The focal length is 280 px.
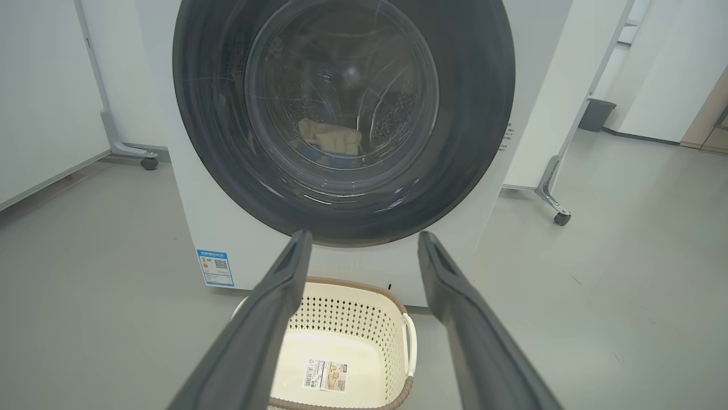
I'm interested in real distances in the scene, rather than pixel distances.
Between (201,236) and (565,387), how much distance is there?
2.683 ft

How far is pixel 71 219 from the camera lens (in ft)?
2.86

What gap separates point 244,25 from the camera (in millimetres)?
376

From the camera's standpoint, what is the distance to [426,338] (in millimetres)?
623

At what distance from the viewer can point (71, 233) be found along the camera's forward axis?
32.23 inches

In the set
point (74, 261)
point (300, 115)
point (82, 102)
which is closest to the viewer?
point (300, 115)

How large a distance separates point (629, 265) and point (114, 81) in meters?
2.07

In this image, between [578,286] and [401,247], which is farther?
[578,286]

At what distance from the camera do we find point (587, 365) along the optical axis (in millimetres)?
603

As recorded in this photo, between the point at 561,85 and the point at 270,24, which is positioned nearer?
the point at 270,24

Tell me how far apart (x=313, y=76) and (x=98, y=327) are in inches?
27.48

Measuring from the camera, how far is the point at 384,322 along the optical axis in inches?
21.81

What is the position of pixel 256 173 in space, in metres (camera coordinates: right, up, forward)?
(-0.182, 0.041, 0.474)

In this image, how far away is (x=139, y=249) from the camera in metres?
0.79

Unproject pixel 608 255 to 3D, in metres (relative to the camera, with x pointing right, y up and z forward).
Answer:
(0.874, -0.208, 0.971)

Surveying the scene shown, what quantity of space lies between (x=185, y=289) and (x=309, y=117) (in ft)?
1.78

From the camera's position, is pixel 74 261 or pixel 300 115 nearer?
pixel 300 115

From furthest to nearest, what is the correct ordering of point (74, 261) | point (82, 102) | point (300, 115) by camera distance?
1. point (82, 102)
2. point (74, 261)
3. point (300, 115)

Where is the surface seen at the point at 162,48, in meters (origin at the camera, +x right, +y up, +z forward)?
(-0.289, 0.215, 0.388)

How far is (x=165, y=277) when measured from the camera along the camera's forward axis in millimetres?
715

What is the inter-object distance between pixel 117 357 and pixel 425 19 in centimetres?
81.1

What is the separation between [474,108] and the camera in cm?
39.1

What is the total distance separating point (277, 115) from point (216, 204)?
0.21m
